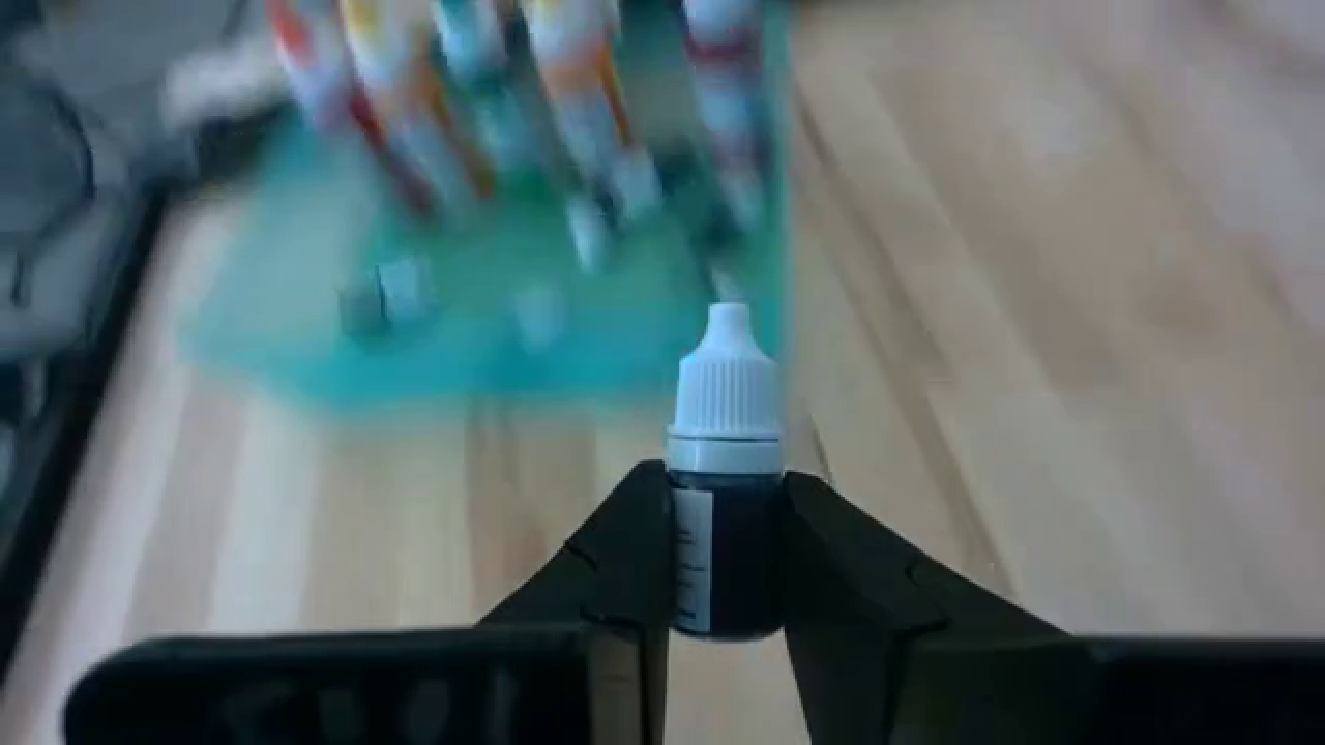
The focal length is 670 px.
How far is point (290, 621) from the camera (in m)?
0.27
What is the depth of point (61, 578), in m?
0.31
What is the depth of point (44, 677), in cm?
28.6
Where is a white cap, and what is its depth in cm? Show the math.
Pixel: (725, 435)
Opposite edges: (678, 388), (777, 388)
Apparent span = 777 − 678 = 99 px
Actual span ≈ 1.4 cm
Depth = focal length × actual span ÷ apparent span = 670 × 1.4 ÷ 99 = 9.5 cm
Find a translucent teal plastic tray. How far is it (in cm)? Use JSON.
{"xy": [324, 226], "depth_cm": 40.2}
